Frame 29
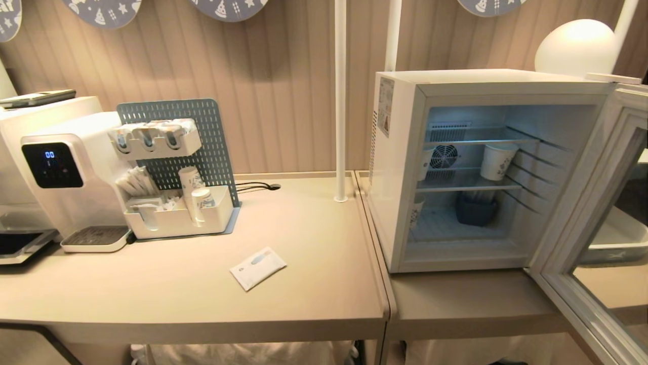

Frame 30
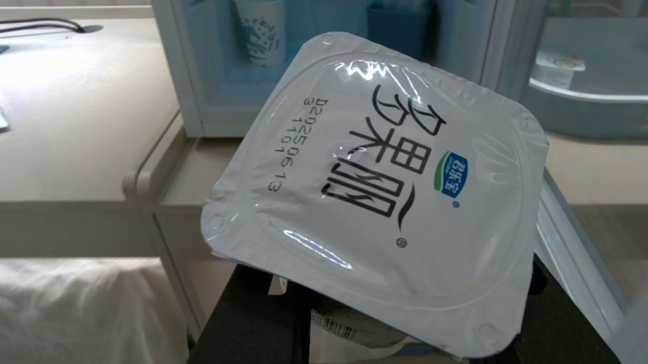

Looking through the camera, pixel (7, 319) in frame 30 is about 78.7 cm away.
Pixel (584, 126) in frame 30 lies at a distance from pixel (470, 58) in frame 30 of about 21.1 cm.
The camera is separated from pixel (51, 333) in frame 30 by 78.4 cm.
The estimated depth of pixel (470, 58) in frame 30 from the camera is 45.1 cm.
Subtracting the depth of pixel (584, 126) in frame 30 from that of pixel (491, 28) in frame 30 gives -13.6 cm.
